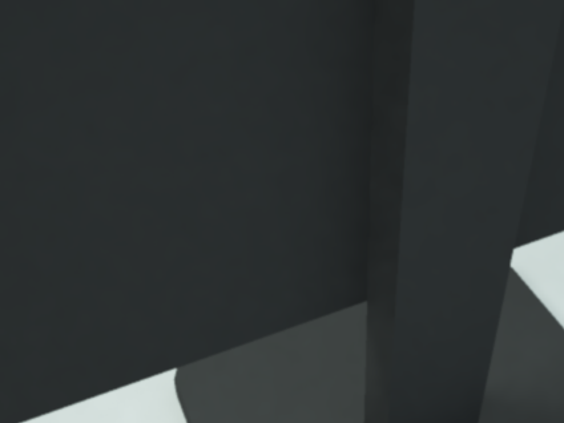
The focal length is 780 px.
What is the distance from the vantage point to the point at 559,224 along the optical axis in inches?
14.24

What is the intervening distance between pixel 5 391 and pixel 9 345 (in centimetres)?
2.4

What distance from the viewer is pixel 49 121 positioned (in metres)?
0.234

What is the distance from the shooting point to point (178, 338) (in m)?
0.311

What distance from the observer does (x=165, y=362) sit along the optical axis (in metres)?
0.317

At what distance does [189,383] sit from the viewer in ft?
1.422

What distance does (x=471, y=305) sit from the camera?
1.074 feet

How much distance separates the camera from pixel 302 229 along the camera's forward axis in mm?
299

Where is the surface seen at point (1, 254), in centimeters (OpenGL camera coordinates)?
(-8.6, -1.4, -25.7)

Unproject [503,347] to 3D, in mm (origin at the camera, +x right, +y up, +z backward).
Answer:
(127, -79, -436)

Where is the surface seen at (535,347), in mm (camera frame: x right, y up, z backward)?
(146, -79, -434)

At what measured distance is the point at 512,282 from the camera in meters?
0.473

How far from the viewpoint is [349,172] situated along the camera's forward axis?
0.289m
